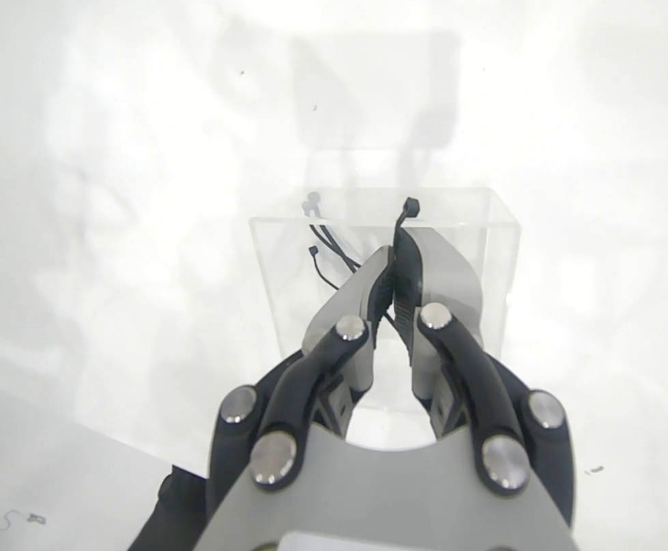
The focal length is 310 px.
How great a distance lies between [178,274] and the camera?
0.640 feet

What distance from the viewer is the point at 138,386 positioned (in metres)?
0.263

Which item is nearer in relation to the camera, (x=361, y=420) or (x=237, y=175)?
(x=237, y=175)

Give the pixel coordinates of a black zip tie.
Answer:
(406,214)

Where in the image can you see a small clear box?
(495, 226)

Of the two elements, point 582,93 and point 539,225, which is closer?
point 582,93

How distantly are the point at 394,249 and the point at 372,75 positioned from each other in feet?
0.226

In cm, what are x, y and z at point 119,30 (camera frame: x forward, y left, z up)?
(13.5, 8.6, 10.2)

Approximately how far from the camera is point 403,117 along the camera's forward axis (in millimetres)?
114

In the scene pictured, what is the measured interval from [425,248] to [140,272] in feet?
0.565

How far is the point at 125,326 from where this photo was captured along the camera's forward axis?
23.2cm

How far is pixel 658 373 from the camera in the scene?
133mm

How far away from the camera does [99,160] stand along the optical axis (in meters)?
0.170

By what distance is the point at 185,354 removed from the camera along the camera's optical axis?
23.0 cm

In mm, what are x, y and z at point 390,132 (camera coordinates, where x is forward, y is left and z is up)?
(118, -24, 59)

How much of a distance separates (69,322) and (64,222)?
79 millimetres

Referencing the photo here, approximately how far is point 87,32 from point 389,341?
0.644 feet

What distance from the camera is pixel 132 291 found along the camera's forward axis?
0.699 feet

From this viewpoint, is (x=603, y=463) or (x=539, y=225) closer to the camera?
(x=539, y=225)
